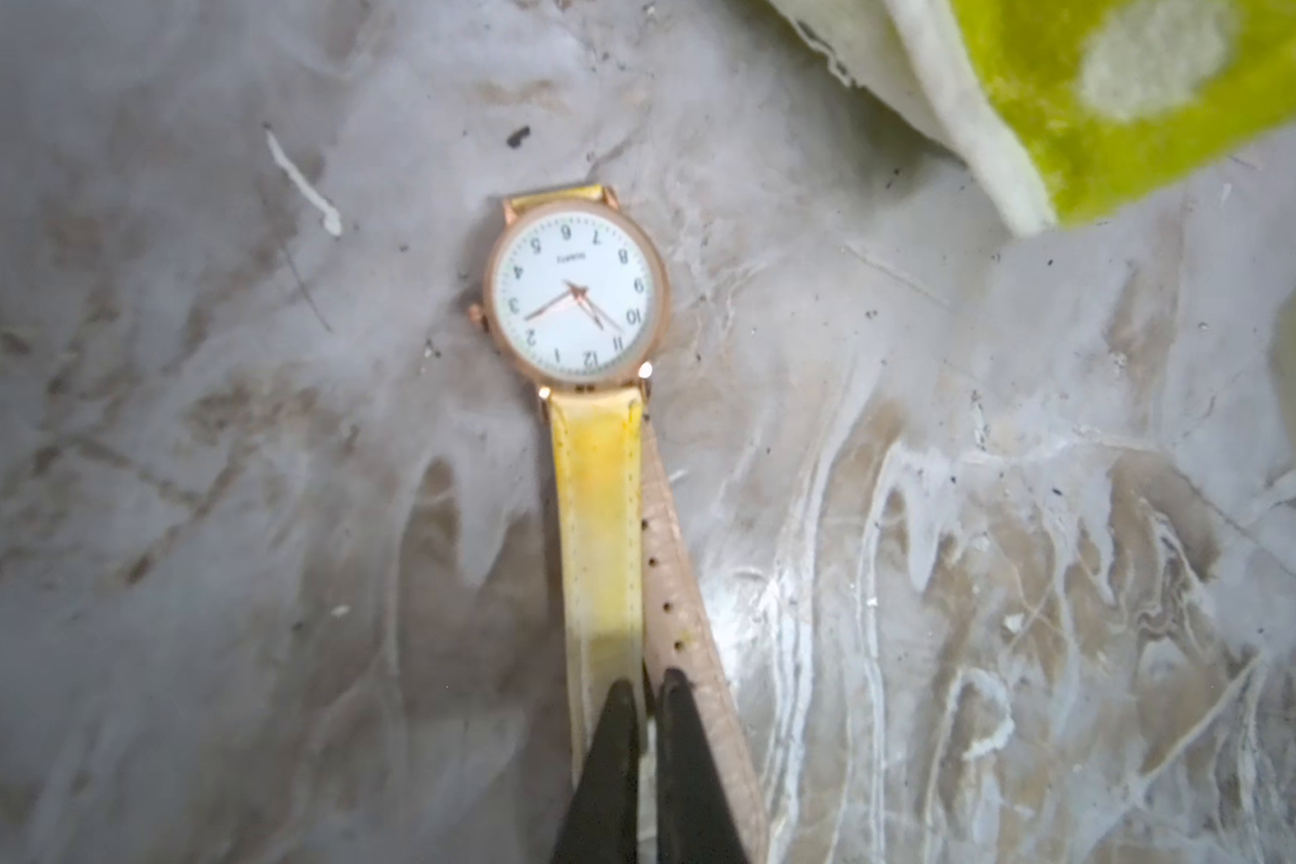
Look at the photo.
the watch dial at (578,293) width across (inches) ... 1
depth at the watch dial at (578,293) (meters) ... 0.09
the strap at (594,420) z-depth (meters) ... 0.09
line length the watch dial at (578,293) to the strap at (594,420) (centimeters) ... 2
